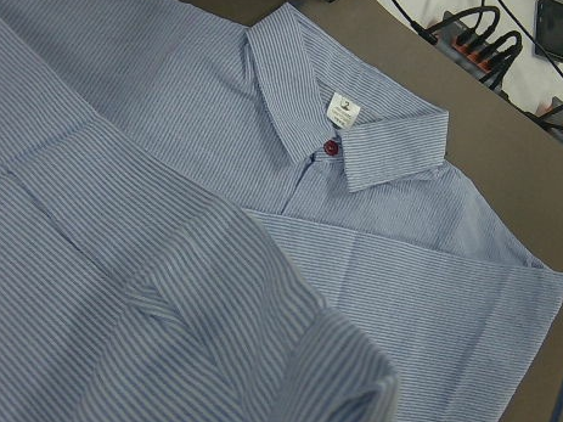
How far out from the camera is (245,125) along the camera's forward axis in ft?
1.382

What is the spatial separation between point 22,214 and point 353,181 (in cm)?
22.8

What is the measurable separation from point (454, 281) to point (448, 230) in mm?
44

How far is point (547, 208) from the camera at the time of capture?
0.521 meters

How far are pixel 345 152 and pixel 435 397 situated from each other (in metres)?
0.212

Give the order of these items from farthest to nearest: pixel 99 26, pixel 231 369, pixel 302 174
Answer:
pixel 302 174
pixel 99 26
pixel 231 369

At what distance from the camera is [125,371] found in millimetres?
298

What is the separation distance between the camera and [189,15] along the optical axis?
16.16 inches

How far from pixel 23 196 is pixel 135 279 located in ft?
0.258

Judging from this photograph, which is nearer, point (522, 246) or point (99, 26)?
point (99, 26)

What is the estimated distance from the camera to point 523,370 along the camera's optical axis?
18.10 inches

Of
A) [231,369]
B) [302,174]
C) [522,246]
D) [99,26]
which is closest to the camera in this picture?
[231,369]

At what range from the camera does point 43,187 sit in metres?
0.326

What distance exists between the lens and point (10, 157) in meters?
0.325

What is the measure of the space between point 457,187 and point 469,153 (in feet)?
0.133

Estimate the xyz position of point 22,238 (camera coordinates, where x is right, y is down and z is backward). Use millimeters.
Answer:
(-141, 15, -319)

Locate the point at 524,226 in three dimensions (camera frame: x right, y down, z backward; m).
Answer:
(0.225, 0.015, -0.510)

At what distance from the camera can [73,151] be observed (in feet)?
1.085

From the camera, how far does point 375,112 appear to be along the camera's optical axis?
46.0 centimetres

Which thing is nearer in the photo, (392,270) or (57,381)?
(57,381)

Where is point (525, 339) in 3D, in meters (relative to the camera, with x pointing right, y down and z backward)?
(0.205, 0.108, -0.463)

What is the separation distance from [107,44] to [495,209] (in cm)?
34.8

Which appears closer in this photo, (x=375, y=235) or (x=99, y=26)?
(x=99, y=26)
